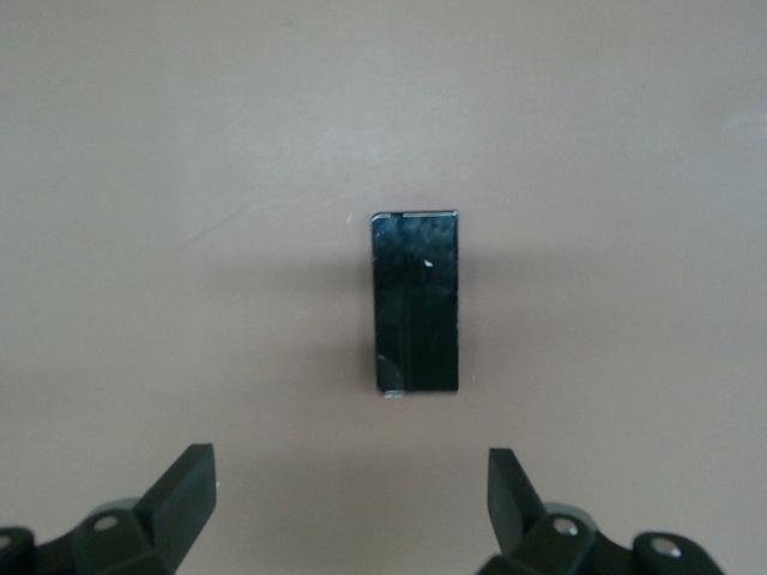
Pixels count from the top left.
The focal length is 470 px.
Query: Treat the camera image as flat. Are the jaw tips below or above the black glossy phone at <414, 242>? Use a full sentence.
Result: In the camera image, the jaw tips are below the black glossy phone at <414, 242>.
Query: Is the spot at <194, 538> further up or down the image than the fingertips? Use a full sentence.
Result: In the image, the spot at <194, 538> appears further down.
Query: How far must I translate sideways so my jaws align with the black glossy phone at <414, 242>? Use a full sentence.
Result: The off-center distance of the black glossy phone at <414, 242> from the gripper centerline is 35 mm right.
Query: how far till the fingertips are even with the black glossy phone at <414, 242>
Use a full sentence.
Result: The forward distance from the fingertips along the approach axis to the black glossy phone at <414, 242> is 224 mm.
